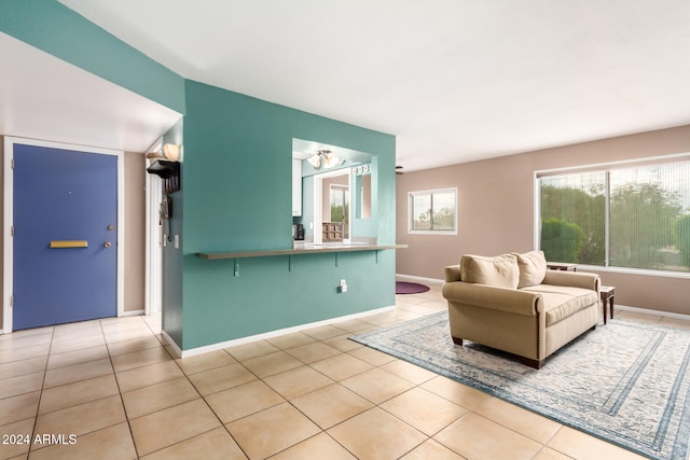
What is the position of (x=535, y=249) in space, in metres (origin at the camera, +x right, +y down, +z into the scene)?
(3.30, 0.34, 5.83)

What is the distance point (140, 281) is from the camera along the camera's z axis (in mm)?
4625

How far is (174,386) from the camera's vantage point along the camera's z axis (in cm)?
255

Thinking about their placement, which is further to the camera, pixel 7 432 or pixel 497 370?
pixel 497 370

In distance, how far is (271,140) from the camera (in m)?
3.62

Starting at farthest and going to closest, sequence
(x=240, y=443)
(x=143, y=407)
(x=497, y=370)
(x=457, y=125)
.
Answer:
(x=457, y=125)
(x=497, y=370)
(x=143, y=407)
(x=240, y=443)

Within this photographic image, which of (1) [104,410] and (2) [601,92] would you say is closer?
(1) [104,410]

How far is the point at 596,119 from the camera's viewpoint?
4121 mm

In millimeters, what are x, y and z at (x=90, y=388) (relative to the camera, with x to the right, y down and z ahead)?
(-1907, 1186, 2520)

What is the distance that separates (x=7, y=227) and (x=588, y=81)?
6.15 m

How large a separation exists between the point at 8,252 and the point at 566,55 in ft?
19.1

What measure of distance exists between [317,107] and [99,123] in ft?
7.09

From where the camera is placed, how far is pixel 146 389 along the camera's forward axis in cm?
250

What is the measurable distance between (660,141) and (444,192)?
3472 millimetres

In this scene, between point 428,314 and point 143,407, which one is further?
point 428,314

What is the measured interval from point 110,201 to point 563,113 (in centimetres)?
570

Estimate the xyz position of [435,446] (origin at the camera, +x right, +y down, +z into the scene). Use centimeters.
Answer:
(50, 120, 186)

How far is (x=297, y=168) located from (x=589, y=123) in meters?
4.31

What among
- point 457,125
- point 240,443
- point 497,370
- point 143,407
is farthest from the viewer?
point 457,125

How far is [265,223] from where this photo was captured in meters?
3.58

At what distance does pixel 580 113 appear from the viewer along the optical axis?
12.9ft

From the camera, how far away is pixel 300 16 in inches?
85.3

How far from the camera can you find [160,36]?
7.76 ft
